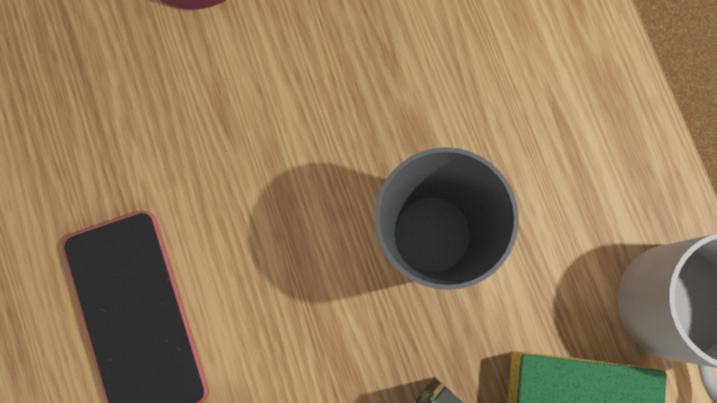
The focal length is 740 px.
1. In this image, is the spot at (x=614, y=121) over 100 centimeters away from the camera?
no
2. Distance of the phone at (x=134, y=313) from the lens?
56 centimeters
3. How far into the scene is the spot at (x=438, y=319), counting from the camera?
56 centimeters
